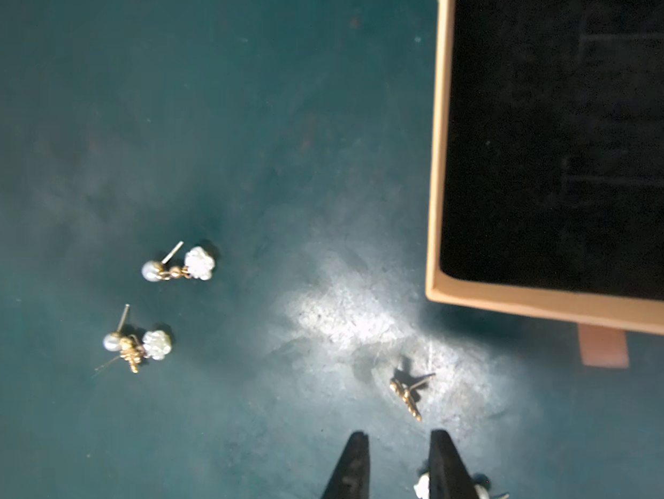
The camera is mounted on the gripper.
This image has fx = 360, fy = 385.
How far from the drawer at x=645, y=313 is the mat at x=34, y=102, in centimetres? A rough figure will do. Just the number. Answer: 23
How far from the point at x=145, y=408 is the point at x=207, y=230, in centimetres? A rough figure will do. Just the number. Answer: 9
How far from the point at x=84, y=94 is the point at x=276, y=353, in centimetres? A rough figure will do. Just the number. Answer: 13
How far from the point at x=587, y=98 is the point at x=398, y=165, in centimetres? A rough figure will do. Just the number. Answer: 6
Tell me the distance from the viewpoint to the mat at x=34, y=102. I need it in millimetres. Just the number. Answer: 173
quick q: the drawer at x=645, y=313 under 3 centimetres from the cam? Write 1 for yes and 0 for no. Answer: 0
